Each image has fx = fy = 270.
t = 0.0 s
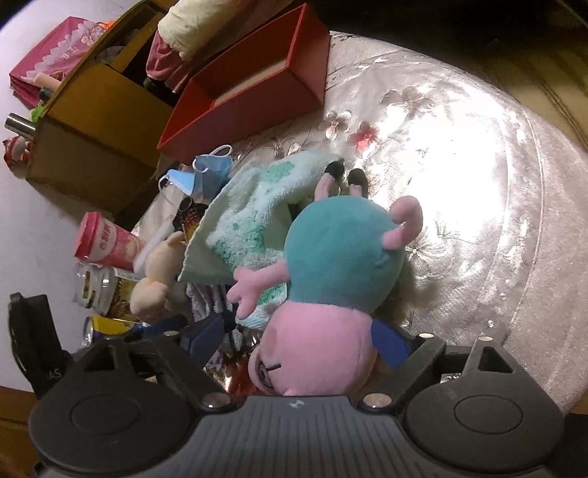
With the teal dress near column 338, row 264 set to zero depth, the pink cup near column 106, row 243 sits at 18.4 cm.
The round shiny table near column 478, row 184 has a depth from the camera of 17.1 cm.
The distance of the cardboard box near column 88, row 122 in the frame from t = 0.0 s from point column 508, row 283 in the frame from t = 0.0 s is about 106.1 cm.
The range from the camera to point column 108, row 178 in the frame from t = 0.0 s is 85.0 cm.
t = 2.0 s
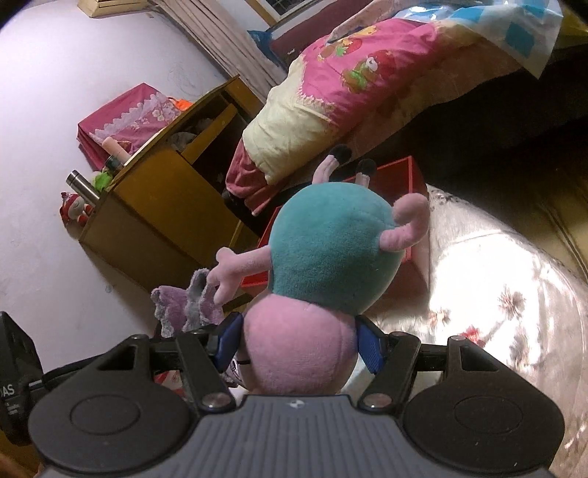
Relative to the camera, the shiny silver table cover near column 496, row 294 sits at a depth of 23.3 cm.
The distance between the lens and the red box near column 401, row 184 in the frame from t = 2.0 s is 39.0 cm.
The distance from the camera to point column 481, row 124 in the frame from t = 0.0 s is 17.4 cm.
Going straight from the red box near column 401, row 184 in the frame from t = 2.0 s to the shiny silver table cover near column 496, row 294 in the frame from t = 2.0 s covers 22.4 cm.
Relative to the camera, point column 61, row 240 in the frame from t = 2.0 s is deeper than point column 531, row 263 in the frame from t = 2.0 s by 62.8 cm.
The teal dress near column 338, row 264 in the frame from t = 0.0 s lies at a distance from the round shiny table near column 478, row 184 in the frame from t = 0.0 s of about 13.2 cm.
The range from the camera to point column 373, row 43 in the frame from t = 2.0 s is 37.5 cm.
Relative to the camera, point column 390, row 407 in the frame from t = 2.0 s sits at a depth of 5.4 cm.
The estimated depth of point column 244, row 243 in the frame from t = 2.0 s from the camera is 112.2 cm.
